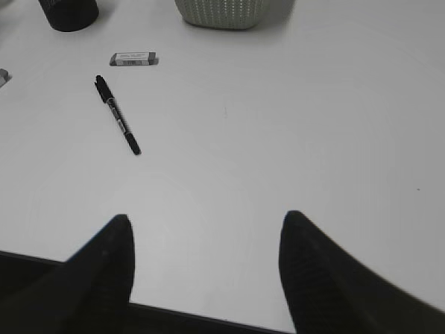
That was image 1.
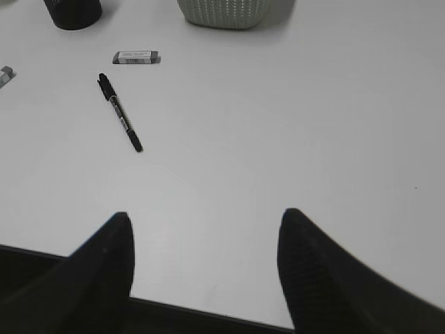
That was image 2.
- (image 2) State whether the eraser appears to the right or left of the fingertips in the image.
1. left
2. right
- 1
